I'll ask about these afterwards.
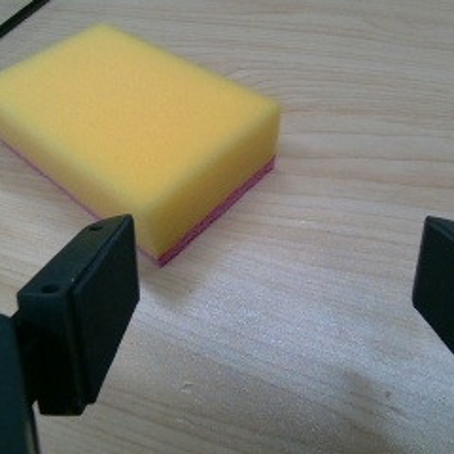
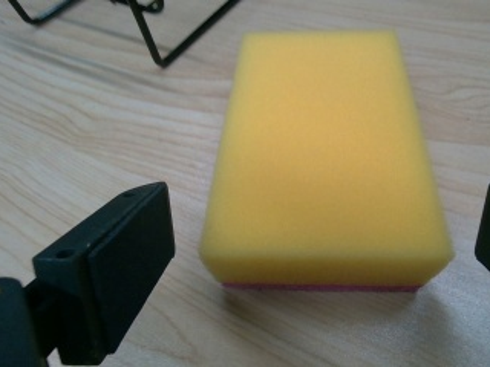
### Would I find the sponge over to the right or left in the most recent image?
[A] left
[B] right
B

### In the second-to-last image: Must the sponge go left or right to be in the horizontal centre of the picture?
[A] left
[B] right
B

